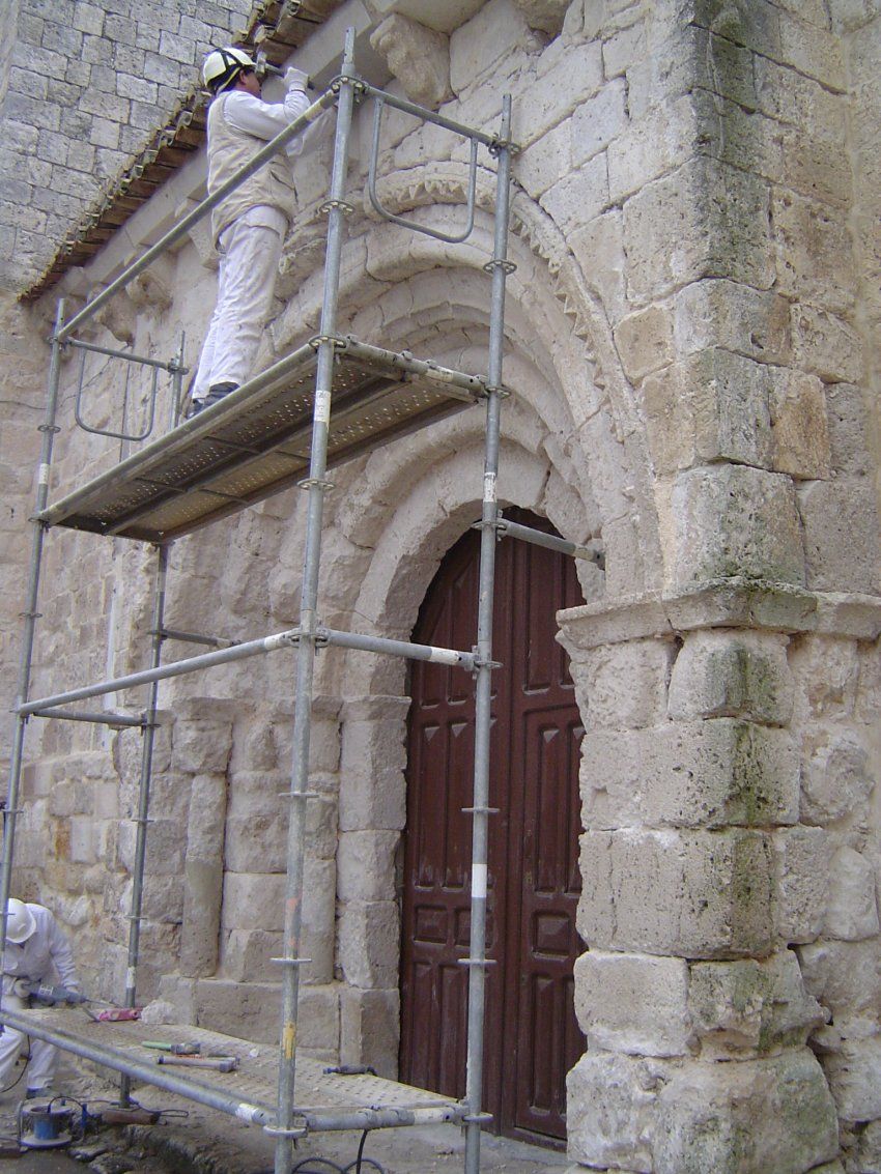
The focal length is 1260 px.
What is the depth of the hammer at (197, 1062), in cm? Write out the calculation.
Edges: (156, 1061), (238, 1065)
Real size across the line of sight ≈ 27.1 cm
Apparent size = sqrt((238 - 156)^2 + (1065 - 1061)^2) = 82 px
Distance from the camera = focal length * real size / apparent size = 1260 * 27.1 / 82 = 416.4 cm
